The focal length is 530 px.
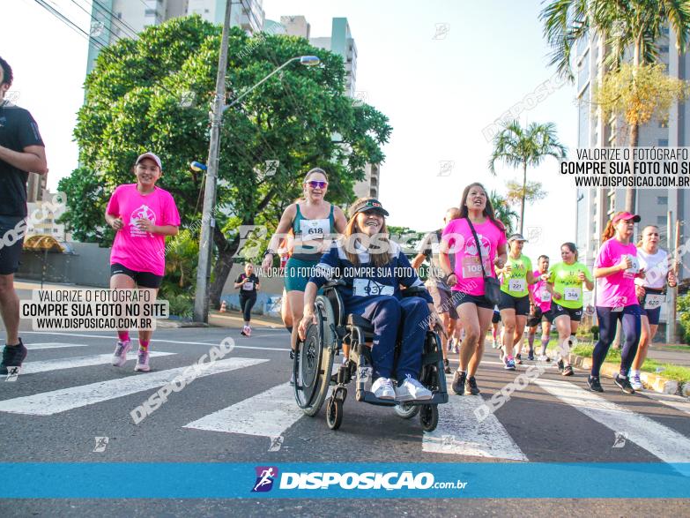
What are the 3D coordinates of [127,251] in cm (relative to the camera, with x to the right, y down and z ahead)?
(-215, -8, 532)

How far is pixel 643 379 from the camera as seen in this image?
7.63m

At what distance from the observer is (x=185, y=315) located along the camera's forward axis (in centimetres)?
1859

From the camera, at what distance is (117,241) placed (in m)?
5.37

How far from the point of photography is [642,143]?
56108 millimetres

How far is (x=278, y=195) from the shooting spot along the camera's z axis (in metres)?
23.4

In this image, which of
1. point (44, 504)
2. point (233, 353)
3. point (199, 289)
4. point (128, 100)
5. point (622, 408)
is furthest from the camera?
point (128, 100)

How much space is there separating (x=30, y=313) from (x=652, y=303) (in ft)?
39.6

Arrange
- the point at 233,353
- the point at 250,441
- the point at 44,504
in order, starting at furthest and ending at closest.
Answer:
the point at 233,353 > the point at 250,441 > the point at 44,504

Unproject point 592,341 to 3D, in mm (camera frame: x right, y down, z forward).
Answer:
(7877, 2607, 16772)

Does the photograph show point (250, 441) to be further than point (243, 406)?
No

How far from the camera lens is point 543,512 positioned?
2291 millimetres

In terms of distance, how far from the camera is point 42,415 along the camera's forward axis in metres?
3.34

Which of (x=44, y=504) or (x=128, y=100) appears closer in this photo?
(x=44, y=504)

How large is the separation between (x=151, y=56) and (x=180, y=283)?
10988 mm

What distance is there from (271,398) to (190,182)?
18.5m

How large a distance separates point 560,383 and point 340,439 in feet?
16.3

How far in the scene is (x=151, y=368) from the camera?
18.8ft

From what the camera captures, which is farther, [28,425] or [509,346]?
[509,346]

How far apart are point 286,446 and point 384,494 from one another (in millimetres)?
773

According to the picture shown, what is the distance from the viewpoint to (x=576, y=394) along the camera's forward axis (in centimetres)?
599

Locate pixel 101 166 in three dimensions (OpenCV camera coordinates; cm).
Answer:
(-990, -377, 2200)

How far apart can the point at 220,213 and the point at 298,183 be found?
16.5 ft
